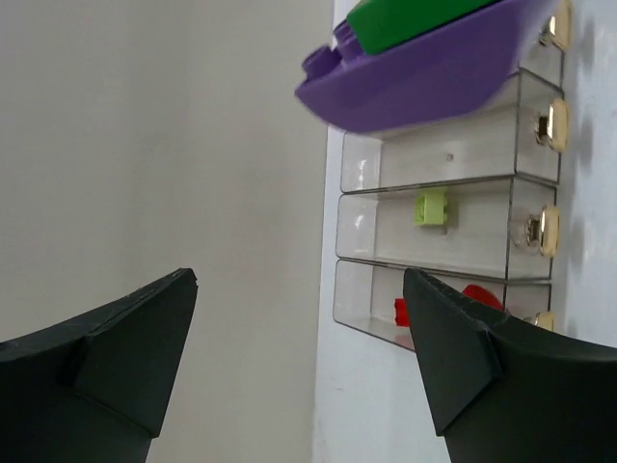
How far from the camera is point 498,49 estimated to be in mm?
64

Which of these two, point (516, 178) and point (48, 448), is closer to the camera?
point (48, 448)

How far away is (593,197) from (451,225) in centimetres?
13.1

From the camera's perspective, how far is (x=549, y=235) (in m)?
0.279

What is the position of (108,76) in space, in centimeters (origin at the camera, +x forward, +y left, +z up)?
(44.4, 24.1, 19.0)

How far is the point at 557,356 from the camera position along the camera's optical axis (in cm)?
6.3

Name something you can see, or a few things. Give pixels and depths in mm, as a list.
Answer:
- lime brick (431, 207): 382 mm
- containers (454, 154): 399 mm

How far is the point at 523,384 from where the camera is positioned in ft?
0.216

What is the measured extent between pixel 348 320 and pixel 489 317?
40.5cm

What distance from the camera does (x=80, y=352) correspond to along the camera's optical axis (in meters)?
0.077

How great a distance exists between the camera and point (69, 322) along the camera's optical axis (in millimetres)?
93

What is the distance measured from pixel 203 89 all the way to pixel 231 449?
497mm

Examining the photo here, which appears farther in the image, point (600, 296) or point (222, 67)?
point (222, 67)

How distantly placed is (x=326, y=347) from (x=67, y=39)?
0.519m

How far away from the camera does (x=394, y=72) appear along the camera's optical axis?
81mm

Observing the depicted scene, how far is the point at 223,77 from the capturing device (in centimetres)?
52.0

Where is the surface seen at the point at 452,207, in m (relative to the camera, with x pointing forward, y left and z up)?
(0.397, -0.149, 0.030)

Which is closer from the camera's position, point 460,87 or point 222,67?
point 460,87
